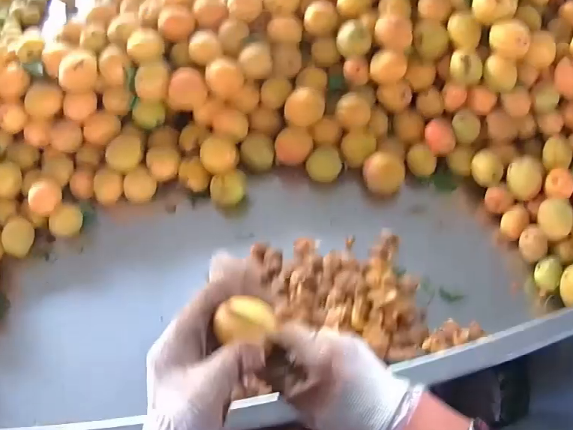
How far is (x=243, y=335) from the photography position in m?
0.316

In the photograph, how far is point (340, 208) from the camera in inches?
22.89

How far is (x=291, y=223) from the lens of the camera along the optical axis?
56.9cm

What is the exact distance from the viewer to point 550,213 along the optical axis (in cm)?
49.1

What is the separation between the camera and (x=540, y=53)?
20.31 inches

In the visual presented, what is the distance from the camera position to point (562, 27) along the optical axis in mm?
513

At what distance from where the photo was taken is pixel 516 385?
82.1 cm

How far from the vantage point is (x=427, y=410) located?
313 millimetres

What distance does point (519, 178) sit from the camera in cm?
51.3
